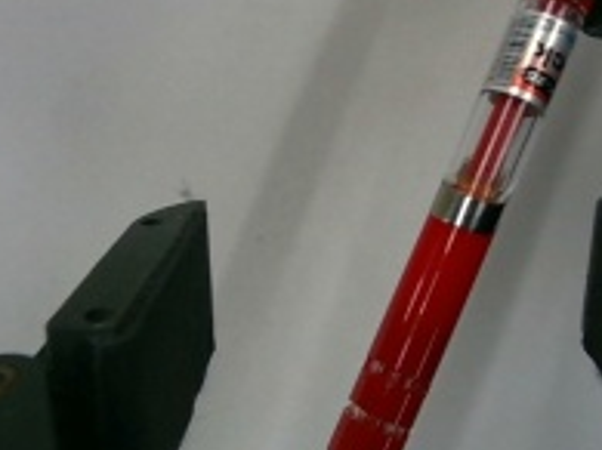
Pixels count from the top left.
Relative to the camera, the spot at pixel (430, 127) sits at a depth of 18 cm.
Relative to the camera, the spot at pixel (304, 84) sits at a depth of 19 cm.
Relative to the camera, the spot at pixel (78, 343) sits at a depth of 7 cm.
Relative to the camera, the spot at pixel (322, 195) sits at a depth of 18 cm.
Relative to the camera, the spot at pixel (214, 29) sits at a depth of 19 cm.
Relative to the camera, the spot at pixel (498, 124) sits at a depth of 11 cm.
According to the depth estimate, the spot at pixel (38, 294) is 19 cm from the camera.
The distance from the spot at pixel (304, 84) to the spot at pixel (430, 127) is 4 cm.
